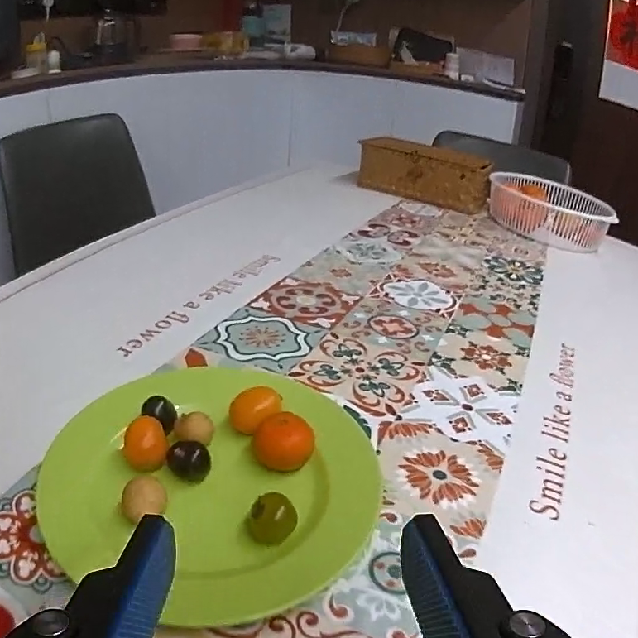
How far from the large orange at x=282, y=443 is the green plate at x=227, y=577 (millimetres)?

95

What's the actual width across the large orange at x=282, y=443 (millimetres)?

39

